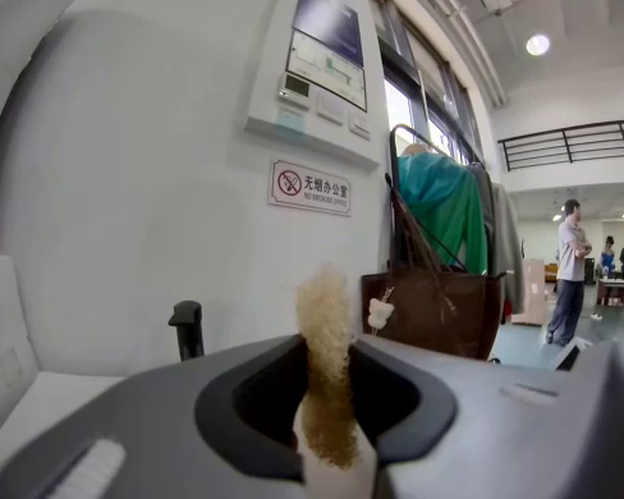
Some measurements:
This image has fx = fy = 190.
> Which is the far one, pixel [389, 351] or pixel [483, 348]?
Pixel [483, 348]
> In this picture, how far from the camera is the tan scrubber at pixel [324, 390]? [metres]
0.086 m
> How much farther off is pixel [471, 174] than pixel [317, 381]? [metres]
0.454 m
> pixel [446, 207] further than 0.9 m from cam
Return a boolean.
False
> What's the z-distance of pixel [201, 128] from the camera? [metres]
0.340 m
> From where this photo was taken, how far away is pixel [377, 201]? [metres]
0.607 m
